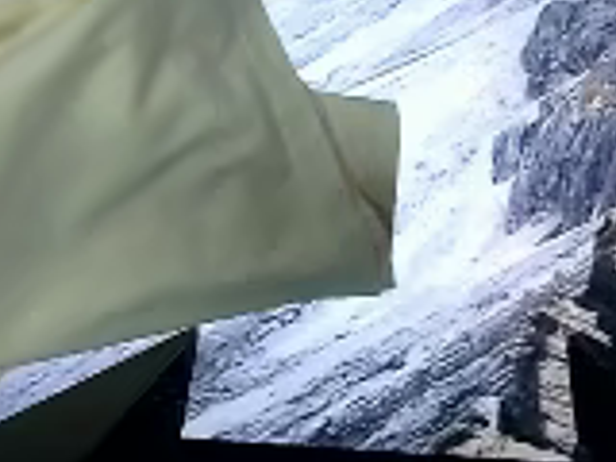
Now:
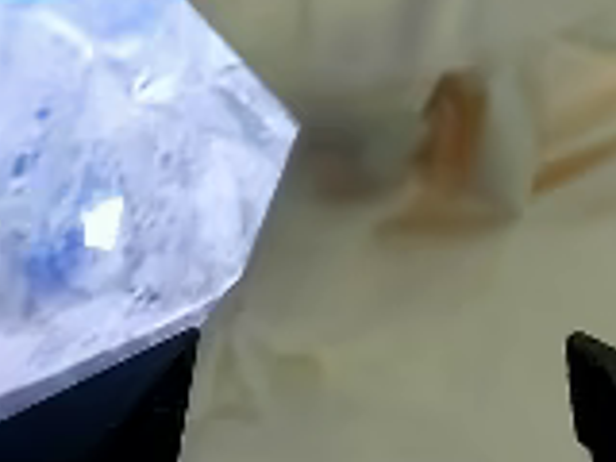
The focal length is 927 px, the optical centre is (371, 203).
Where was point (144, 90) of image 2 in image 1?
out of view
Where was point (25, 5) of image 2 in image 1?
out of view
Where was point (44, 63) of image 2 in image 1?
out of view
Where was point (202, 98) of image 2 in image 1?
out of view
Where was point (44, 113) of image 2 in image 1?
out of view
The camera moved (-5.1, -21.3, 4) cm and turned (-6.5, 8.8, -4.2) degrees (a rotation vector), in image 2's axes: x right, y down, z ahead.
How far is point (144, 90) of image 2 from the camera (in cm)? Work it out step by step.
Match in image 1: out of view, so can't triangulate
Depth ≈ 31.8 cm
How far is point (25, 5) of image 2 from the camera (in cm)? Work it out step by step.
Match in image 1: out of view, so can't triangulate
Depth ≈ 29.8 cm
